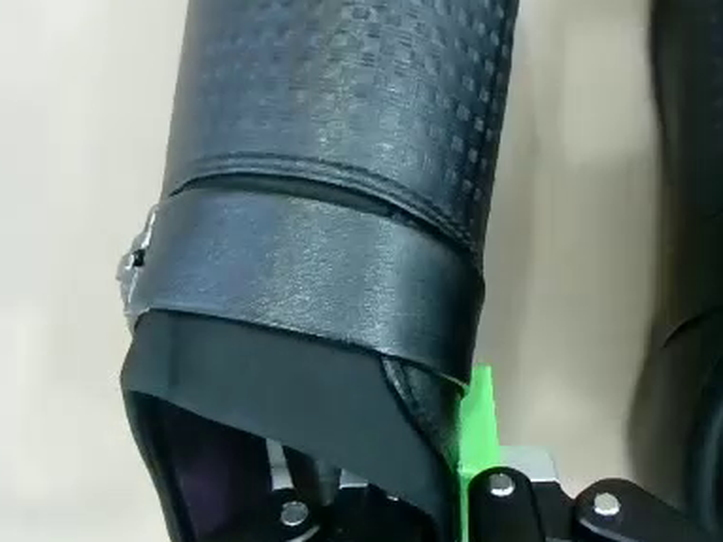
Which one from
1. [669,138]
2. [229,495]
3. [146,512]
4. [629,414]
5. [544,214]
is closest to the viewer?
[229,495]

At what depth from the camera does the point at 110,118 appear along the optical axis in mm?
239

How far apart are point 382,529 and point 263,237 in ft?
0.155

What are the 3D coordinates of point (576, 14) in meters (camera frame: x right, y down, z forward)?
(0.068, -0.082, 0.200)

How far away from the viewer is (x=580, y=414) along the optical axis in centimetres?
24.8

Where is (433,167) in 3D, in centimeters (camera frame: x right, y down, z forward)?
(1.2, -1.7, 11.0)

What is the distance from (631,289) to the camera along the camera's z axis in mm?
228

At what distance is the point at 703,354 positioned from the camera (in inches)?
6.13

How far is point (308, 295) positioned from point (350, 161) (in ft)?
0.072

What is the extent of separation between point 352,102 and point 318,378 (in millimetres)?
43

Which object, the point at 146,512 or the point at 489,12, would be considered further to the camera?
the point at 146,512

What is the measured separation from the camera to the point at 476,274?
118 millimetres

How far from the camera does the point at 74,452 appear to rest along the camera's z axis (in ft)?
0.977

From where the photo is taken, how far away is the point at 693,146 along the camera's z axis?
0.557 feet

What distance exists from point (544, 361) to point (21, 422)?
24.1cm

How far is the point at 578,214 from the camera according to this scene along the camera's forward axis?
0.223 metres

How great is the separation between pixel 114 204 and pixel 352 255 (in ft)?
0.577

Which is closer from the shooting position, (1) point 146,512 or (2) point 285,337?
(2) point 285,337

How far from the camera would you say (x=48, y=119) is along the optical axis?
0.243 meters

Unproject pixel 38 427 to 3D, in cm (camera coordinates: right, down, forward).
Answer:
(-15.5, 7.6, 29.7)

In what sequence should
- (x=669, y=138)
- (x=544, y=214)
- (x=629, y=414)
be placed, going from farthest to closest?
(x=629, y=414) > (x=544, y=214) > (x=669, y=138)

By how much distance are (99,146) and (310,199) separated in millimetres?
170

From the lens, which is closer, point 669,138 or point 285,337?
point 285,337
